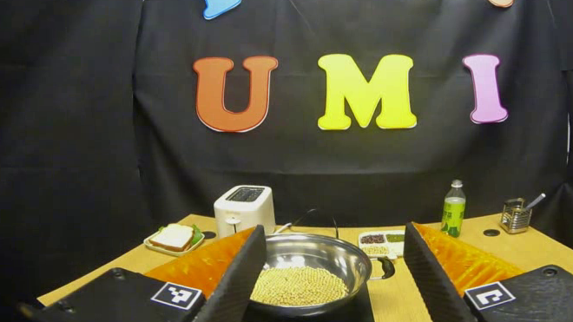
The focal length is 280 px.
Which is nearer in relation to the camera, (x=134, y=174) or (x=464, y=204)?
(x=464, y=204)

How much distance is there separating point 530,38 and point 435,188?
0.79 m

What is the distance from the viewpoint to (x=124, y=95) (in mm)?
861

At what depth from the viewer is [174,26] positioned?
0.86m

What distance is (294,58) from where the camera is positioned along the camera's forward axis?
85.5cm

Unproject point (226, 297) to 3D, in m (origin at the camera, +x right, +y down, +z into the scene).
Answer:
(-0.026, 0.060, 0.093)

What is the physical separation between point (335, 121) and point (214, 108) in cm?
41.3

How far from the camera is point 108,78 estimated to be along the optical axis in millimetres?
790

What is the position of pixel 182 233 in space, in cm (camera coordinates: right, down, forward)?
(-27.9, 22.4, 68.3)

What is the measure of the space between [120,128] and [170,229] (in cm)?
45.8

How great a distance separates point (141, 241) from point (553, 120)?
1.65 m

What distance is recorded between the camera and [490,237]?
578 millimetres

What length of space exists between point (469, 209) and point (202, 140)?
990mm

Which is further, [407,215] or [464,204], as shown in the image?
[407,215]

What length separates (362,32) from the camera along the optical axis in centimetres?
81.0

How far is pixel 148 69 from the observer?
902mm

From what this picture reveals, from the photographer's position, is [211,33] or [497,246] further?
[211,33]

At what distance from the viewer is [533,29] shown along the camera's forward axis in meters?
0.65

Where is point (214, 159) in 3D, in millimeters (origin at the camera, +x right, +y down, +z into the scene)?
(-253, 1, 946)

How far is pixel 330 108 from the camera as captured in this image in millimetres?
877

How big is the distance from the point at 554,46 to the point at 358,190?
1.04 m
